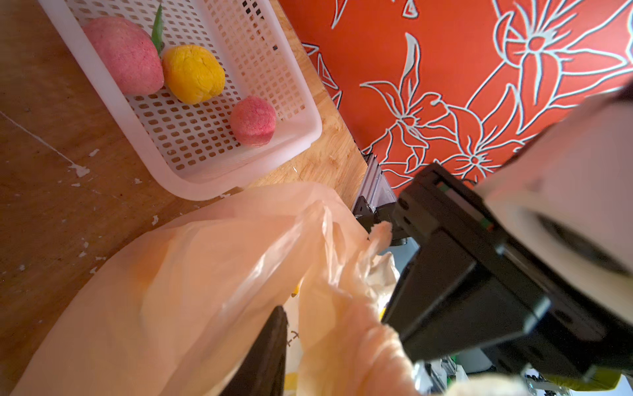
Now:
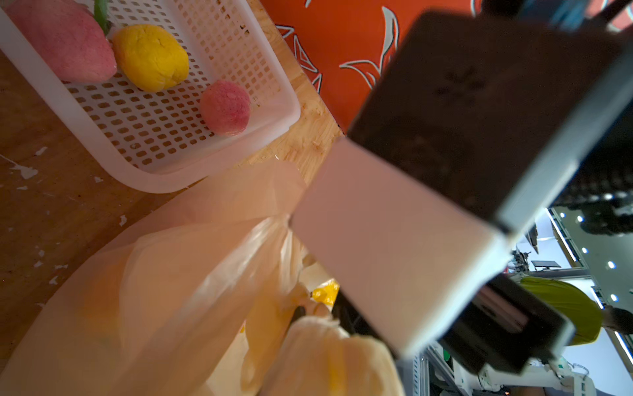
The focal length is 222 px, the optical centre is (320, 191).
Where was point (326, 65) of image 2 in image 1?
[346, 83]
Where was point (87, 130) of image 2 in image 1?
[142, 141]
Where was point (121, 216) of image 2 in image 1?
[154, 216]
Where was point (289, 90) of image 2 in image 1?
[313, 107]
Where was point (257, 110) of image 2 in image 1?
[281, 124]
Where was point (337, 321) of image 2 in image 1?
moved
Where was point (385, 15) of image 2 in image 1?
[407, 40]
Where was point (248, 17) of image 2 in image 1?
[280, 40]
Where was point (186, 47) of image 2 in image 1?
[221, 63]
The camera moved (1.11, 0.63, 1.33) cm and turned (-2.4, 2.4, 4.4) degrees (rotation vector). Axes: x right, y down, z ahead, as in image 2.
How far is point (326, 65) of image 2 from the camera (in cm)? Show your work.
Same point in image 1: (346, 83)
Lens distortion: small, but non-square pixels can throw off triangulation
Estimated depth ≈ 66.8 cm
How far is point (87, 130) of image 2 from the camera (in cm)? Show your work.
Same point in image 1: (142, 141)
Lens distortion: small
Without the rotation = (142, 141) rotated by (2.4, -2.4, -4.4) degrees = (121, 144)
Shift in x = 121 - 87 = 34 px
Pixels from centre = 121 - 320 = -199 px
Depth = (focal length · move right - pixels from centre · move ahead) / shift = (222 · 1.11 - (-199) · 1.33) / 34 = (246.42 - (-264.67)) / 34 = 511.09 / 34 = 15.0 cm
